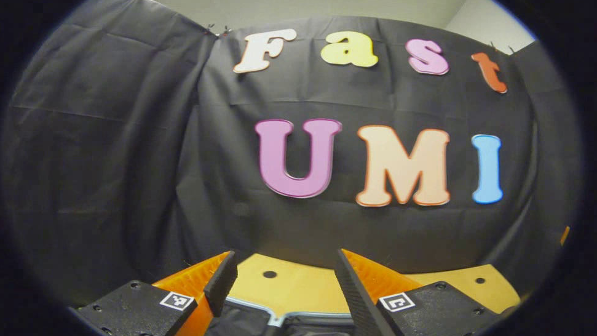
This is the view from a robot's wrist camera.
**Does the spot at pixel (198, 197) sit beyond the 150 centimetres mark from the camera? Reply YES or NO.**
NO

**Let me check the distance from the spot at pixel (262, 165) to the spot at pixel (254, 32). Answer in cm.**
about 82.9 centimetres

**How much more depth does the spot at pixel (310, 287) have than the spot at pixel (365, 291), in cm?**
about 45.1 centimetres

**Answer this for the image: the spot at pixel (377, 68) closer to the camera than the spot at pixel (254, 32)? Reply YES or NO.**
YES

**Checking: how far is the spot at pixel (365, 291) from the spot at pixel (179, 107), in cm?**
about 95.1 centimetres

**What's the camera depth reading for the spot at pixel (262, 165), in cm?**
about 71.9 centimetres

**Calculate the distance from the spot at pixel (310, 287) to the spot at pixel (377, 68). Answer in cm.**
about 90.1 centimetres

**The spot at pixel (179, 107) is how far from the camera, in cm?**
about 73.4 centimetres

